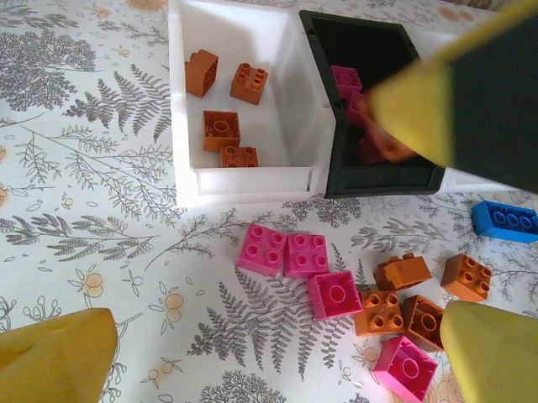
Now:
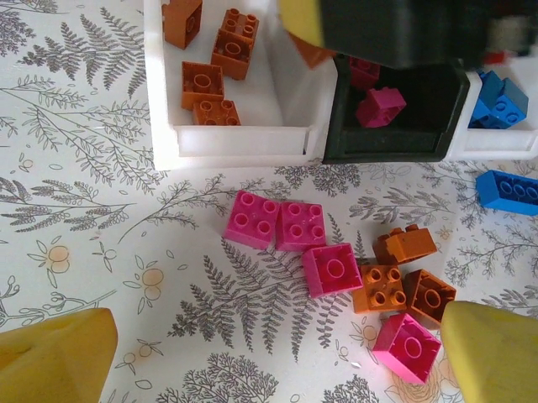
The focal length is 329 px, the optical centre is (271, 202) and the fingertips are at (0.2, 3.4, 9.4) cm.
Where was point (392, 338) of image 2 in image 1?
[390, 358]
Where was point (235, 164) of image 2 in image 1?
[247, 201]
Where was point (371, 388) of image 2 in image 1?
out of view
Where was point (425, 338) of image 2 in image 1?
[422, 360]
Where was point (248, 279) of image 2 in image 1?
[258, 303]
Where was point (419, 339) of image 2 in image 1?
[416, 360]
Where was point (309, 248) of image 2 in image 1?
[313, 276]
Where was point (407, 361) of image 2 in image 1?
[405, 381]
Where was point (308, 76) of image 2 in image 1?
[312, 122]
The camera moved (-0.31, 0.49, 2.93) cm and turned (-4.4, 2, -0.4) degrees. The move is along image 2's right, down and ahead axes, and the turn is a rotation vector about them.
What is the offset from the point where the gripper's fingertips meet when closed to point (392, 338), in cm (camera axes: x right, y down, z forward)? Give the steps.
In image 1: (390, 358)
Lens distortion: small
Corrected for the turn = (390, 358) rotated by (4.4, -2, 0.4) degrees = (373, 327)
Shift in x = 373 − 392 = -19 px
Pixels from centre = 373 − 271 = 102 px
Depth = (focal length × move right − pixels from centre × move ahead) / shift = (329 × (-0.31) − 102 × 2.93) / (-19) = (-101.99 − 298.86) / (-19) = -400.85 / (-19) = 21.1 cm
Right of the camera = (x − centre x) × depth / focal length = (392 − 271) × 21.1 / 329 = 7.8 cm
Down from the camera = (y − centre y) × depth / focal length = (338 − 202) × 21.1 / 329 = 8.7 cm
Offset = (right, down, depth) − fingertips = (7.8, 8.7, 21.1) − (0.2, 3.4, 9.4) = (7.6, 5.3, 11.7) cm
Between the fingers? no
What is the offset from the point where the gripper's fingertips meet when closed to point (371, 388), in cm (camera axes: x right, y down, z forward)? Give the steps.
In image 1: out of view, so can't triangulate
Estimated depth ≈ 21.8 cm
Right of the camera ≈ 6.7 cm
Down from the camera ≈ 12.5 cm
Offset = (right, down, depth) − fingertips = (6.7, 12.5, 21.8) − (0.2, 3.4, 9.4) = (6.5, 9.1, 12.4) cm
Between the fingers? no
